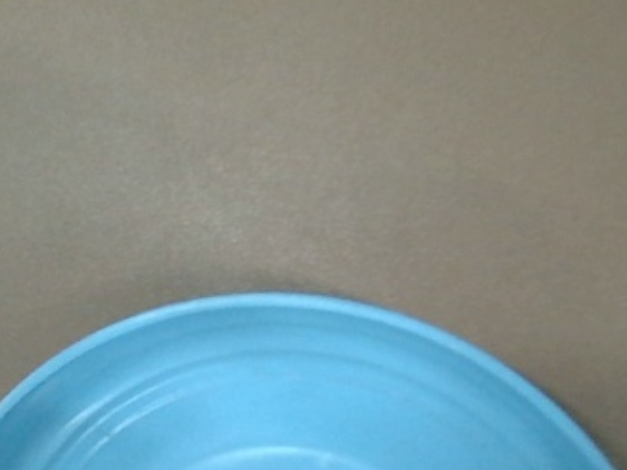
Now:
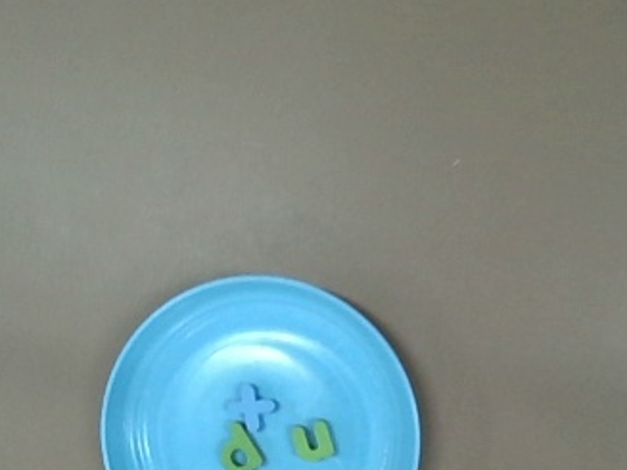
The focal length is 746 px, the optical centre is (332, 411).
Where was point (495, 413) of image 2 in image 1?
out of view
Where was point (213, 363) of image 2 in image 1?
out of view
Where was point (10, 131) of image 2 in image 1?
out of view
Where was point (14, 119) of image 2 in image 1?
out of view
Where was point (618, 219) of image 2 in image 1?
out of view
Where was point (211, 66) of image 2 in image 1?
out of view
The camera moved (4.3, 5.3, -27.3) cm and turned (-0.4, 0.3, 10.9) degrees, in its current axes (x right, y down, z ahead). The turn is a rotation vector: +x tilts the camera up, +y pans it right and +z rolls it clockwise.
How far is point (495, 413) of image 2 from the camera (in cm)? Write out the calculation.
In image 1: out of view, so can't triangulate
Estimated depth ~ 46.5 cm
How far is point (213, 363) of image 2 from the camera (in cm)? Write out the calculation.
In image 1: out of view, so can't triangulate
Estimated depth ~ 47.4 cm
